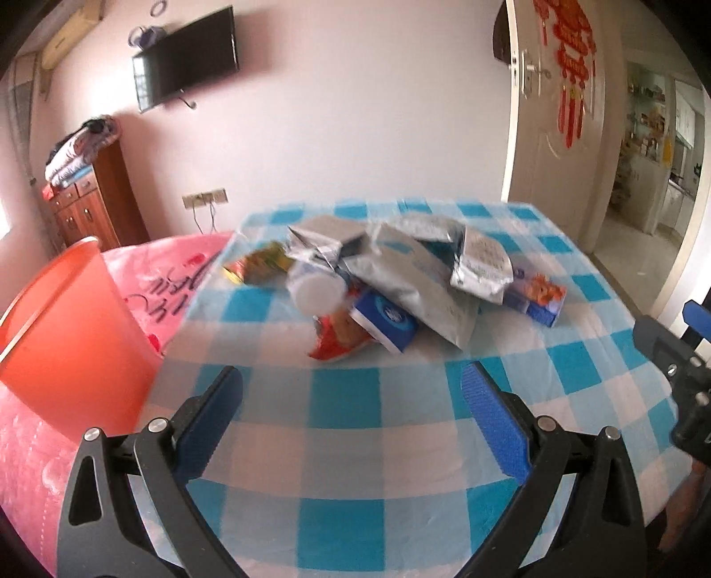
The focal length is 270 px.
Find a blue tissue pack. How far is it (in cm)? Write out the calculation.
Location: (376, 314)
Opposite edges: (359, 297), (410, 341)
Size in the image = sqrt((410 - 359)**2 + (341 - 297)**2) = 67 px
Physical size ~ 5.6 cm
Depth = focal length * physical size / size in the image = 270 * 5.6 / 67 = 22.6 cm
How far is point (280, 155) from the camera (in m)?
1.330
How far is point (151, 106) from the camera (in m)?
0.994
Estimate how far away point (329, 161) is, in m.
1.346
